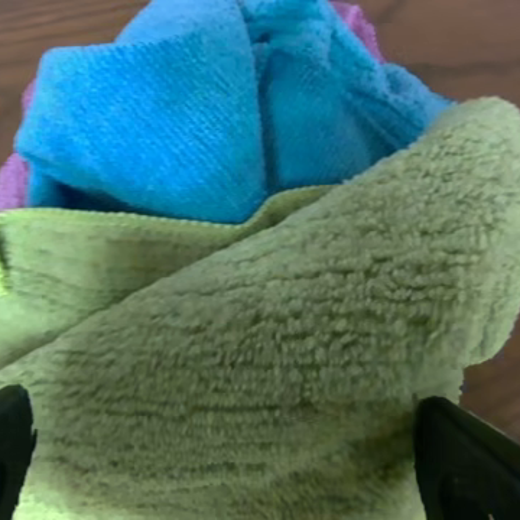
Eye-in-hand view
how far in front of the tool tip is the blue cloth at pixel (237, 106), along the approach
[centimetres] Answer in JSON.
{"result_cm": 6.5}
